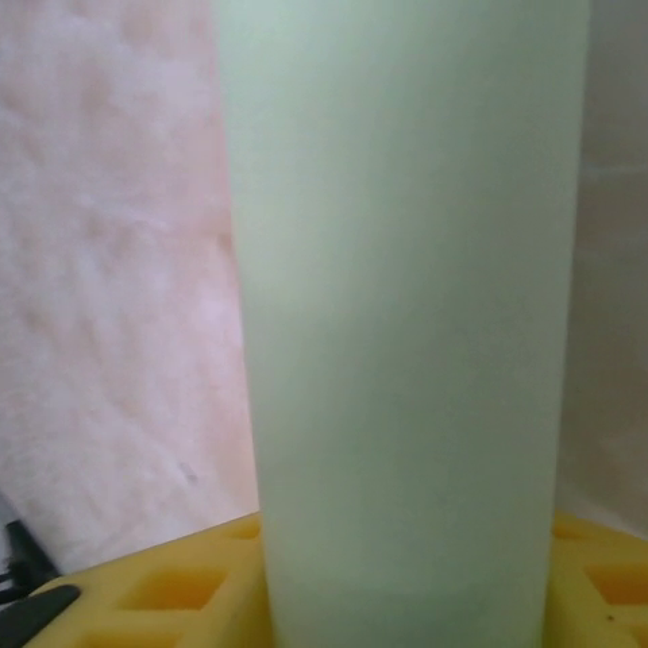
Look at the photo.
Relative to where the gripper currently aims, the arched sheet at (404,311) lies 0.1cm left and 5.1cm up.
